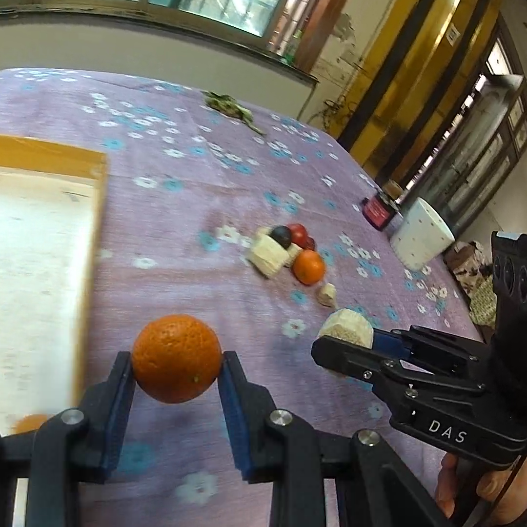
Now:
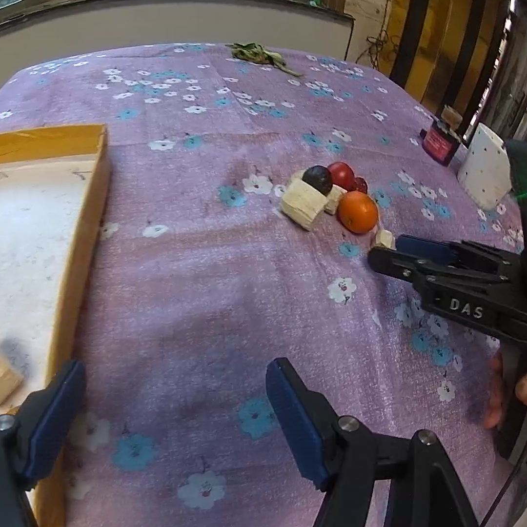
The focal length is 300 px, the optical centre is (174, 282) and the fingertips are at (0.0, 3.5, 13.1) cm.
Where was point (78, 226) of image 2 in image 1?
[90, 250]
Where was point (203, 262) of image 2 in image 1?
[185, 296]
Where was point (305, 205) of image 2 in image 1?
[272, 258]
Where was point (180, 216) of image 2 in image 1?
[165, 253]
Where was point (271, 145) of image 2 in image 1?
[239, 200]
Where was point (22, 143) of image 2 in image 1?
[18, 150]
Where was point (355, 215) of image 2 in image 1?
[307, 270]
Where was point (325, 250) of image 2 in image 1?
[281, 295]
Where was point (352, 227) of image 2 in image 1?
[303, 279]
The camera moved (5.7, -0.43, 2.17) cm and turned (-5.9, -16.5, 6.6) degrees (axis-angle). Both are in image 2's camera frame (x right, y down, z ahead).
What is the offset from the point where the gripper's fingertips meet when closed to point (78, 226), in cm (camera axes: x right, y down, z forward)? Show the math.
Same point in image 1: (90, 250)
Lens distortion: small
Without the rotation = (90, 250) rotated by (5.9, 16.5, -6.6) degrees = (173, 225)
Shift in x = 173 − 78 = 95 px
Pixels from centre = 173 − 174 = -1 px
Depth = (focal length × move right − pixels from centre × move ahead) / shift = (300 × 5.7 − (-1) × 2.17) / 95 = (1710 − (-2.17)) / 95 = 1712.17 / 95 = 18.0 cm
Right of the camera ≈ -6.0 cm
Down from the camera ≈ -3.5 cm
From the fingertips = (right, down, depth) − fingertips = (-6.0, -3.5, 18.0) − (0.0, 3.5, 13.1) = (-6.0, -7.0, 4.9) cm
Between the fingers? no
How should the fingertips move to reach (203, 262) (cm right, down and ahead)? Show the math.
Same point in image 1: (185, 296)
Lens distortion: small
Without the rotation = (185, 296) rotated by (5.9, 16.5, -6.6) degrees = (275, 258)
Shift in x = 275 − 203 = 72 px
Pixels from centre = 275 − 174 = 101 px
Depth = (focal length × move right − pixels from centre × move ahead) / shift = (300 × 5.7 − 101 × 2.17) / 72 = (1710 − 219.17) / 72 = 1490.83 / 72 = 20.7 cm
Right of the camera = (x − centre x) × depth / focal length = (203 − 174) × 20.7 / 300 = 2.0 cm
Down from the camera = (y − centre y) × depth / focal length = (262 − 282) × 20.7 / 300 = -1.4 cm
From the fingertips = (right, down, depth) − fingertips = (2.0, -1.4, 20.7) − (0.0, 3.5, 13.1) = (2.0, -4.9, 7.6) cm
Between the fingers? no
